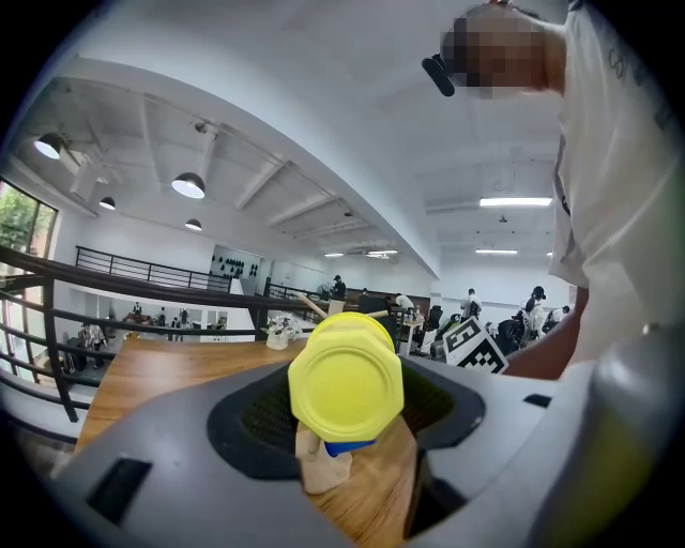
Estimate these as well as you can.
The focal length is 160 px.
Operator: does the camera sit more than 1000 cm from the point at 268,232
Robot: No
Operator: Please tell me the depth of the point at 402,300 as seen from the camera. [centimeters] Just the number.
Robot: 532.2
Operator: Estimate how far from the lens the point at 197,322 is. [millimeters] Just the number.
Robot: 4629
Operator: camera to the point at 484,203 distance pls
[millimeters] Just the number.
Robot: 1966
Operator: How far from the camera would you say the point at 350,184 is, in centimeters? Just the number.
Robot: 151.1
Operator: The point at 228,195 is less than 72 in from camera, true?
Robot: No
